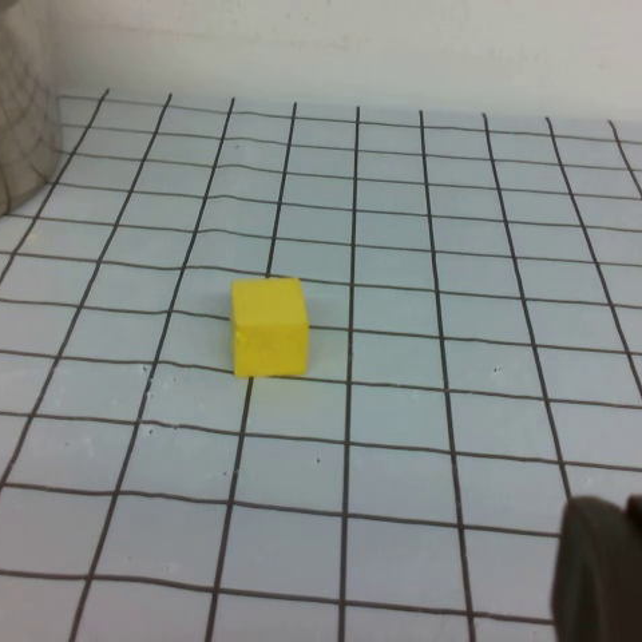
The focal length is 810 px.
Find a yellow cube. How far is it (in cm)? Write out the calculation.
Location: (269, 325)
Opposite edges: (268, 278), (271, 376)
Apparent span = √((271 − 268)² + (376 − 278)²) = 98 px
True span ≈ 5.0 cm
Depth = focal length × true span / apparent span = 810 × 5.0 / 98 = 41.3 cm
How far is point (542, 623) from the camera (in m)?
0.325
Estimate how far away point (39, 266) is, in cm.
47.9
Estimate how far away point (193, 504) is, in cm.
35.5
